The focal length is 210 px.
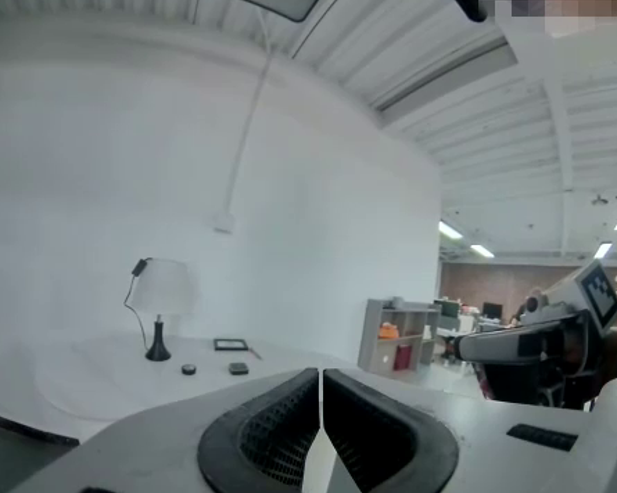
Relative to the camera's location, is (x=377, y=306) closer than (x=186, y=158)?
No

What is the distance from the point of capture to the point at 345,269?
1.268m

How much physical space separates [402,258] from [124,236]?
173.0 centimetres

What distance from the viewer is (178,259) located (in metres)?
0.842

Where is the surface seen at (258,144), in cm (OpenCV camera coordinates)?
(-26.0, -53.6, 104.0)

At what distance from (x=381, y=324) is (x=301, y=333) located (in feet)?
2.077

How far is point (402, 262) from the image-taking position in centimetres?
154.6

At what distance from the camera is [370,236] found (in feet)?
4.532

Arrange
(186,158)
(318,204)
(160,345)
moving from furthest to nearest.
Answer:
(318,204)
(186,158)
(160,345)

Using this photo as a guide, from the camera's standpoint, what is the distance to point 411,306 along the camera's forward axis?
1521 millimetres

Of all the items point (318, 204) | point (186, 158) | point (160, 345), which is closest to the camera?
point (160, 345)

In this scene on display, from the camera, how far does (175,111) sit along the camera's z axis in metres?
0.838

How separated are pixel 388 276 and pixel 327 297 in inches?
21.67

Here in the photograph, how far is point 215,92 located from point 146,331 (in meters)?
1.211

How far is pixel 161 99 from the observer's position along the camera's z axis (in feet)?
2.626

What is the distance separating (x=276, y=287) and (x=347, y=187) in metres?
0.757

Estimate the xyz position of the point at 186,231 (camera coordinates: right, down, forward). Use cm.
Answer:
(-54.3, -7.3, 86.7)

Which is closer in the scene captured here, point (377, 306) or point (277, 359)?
point (277, 359)

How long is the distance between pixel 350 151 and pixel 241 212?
2.717 feet

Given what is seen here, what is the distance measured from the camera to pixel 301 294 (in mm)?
1117

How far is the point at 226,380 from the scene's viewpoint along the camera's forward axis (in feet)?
1.897

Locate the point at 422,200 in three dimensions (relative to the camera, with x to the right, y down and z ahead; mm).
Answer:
(1010, -432, 1728)

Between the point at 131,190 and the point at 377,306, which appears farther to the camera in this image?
the point at 377,306
